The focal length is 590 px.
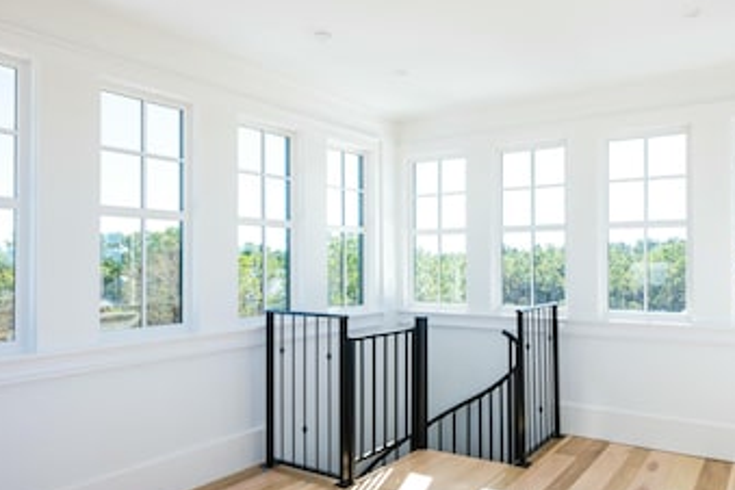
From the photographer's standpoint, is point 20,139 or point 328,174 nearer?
point 20,139

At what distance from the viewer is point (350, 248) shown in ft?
17.3

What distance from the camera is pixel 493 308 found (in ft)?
16.3

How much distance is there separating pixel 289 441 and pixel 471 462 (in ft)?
4.26

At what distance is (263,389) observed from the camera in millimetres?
4273

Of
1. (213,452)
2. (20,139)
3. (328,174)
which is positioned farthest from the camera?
(328,174)

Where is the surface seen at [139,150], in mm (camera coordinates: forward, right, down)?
(3851, -1315, -562)

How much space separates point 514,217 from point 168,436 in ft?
9.92

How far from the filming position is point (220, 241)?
13.5 ft

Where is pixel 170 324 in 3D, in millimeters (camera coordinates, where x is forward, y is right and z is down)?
(3952, -1182, 497)

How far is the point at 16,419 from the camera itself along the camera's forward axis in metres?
3.18

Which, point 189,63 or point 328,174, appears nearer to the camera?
point 189,63

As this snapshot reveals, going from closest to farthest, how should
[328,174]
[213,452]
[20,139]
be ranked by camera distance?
[20,139] → [213,452] → [328,174]

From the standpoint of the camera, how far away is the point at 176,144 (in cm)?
403

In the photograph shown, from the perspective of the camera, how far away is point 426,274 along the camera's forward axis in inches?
217

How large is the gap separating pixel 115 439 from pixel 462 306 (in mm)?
2850

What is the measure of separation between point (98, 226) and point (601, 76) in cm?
337

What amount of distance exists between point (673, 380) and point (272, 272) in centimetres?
303

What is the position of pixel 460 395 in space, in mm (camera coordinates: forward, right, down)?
(5120, 848, 1330)

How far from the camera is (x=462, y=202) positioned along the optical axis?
5.25 meters

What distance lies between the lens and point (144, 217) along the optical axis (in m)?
3.82

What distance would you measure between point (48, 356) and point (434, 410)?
3.17 metres
